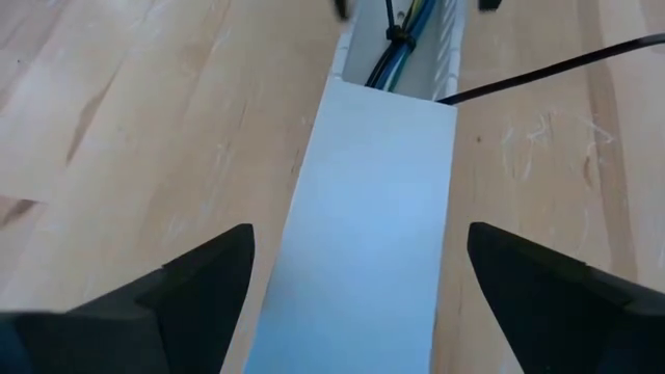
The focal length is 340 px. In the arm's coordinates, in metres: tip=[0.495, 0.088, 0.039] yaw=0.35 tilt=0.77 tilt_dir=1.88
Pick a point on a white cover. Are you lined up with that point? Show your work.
White cover: pixel (363, 208)
Spot straight below the gripper: (365, 244)
Error right in the image ≈ -0.001 m
Error up in the image ≈ 0.009 m
Image right, in the arm's axes = (cos(yaw), sin(yaw)) = (cos(0.35), sin(0.35)) = (0.939, 0.343)
Image up, in the arm's axes = (-sin(yaw), cos(yaw)) = (-0.343, 0.939)
Move = error right × image right + error up × image up = -0.001 × (0.939, 0.343) + 0.009 × (-0.343, 0.939) = (-0.004, 0.008) m
Goal = tip + move = (0.495, 0.088) + (-0.004, 0.008) = (0.491, 0.096) m
Distance to move = √((-0.004)² + 0.008²) = 0.009 m
Lined up (within 0.02 m)? 0.009 < 0.02, so yes
